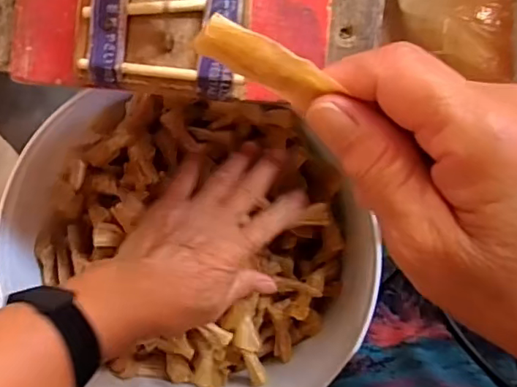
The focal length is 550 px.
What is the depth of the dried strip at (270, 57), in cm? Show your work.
Edges: (210, 17), (343, 94)
Real size: about 5.1 cm
Apparent size = sqrt((343 - 210)^2 + (94 - 17)^2) = 154 px
Depth = focal length * real size / apparent size = 550 * 5.1 / 154 = 18.2 cm
